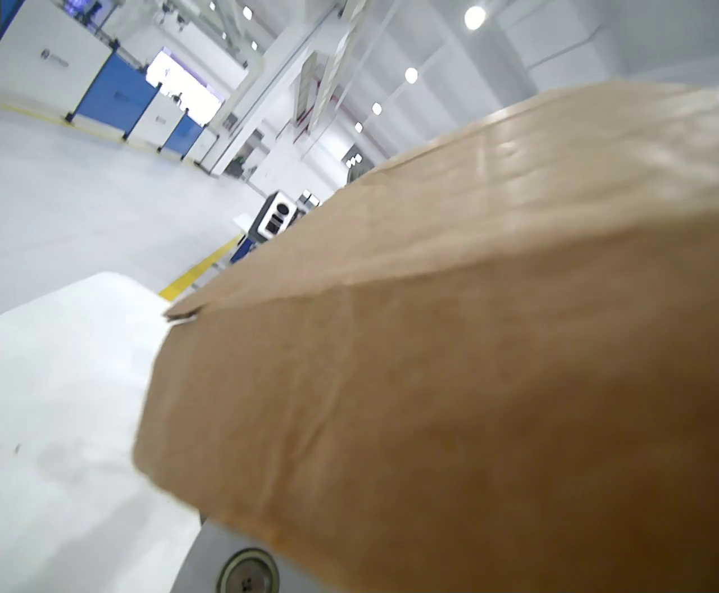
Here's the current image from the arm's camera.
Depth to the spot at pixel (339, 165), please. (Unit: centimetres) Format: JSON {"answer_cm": 555.1}
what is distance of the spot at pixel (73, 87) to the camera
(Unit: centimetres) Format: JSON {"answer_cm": 283.6}
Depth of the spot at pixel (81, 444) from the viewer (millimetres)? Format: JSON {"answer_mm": 293}
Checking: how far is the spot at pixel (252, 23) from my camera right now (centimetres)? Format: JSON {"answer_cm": 532.8}
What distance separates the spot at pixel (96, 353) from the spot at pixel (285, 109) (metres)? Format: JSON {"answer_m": 6.701}
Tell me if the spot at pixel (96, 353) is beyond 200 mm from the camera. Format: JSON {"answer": true}
